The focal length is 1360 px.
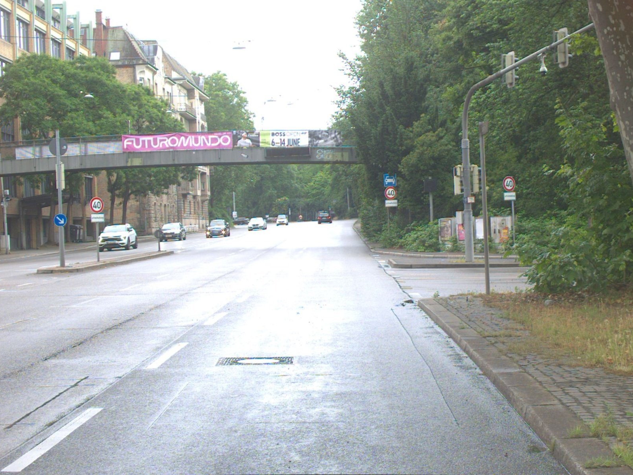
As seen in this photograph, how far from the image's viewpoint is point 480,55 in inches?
2720

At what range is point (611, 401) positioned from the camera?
10.3m

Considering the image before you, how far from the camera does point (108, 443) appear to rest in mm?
9378

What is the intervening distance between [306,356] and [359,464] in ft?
21.4

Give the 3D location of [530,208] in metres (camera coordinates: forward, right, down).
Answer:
(59.99, 9.47, -1.28)

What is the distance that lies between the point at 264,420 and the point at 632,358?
343 centimetres

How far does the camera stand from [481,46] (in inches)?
2720

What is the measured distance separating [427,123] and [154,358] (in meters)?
48.0

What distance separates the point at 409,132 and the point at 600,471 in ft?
181

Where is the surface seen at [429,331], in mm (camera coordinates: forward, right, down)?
(18274, 1524, 1252)

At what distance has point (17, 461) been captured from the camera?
8611mm

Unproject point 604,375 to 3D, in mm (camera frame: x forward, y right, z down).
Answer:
(11724, 2490, 1190)

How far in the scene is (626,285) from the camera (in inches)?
857

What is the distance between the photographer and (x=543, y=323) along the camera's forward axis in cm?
1696

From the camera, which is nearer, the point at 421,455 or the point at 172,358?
the point at 421,455

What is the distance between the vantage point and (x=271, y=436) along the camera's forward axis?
956 centimetres

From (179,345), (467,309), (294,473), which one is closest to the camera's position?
(294,473)

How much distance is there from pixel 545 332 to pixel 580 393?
5.29 metres

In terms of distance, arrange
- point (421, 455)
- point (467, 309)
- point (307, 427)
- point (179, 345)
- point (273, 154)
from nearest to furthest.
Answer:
point (421, 455) < point (307, 427) < point (179, 345) < point (467, 309) < point (273, 154)

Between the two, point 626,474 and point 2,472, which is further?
point 2,472

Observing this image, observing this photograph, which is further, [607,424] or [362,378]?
[362,378]

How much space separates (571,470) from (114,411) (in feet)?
13.7

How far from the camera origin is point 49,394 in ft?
40.4
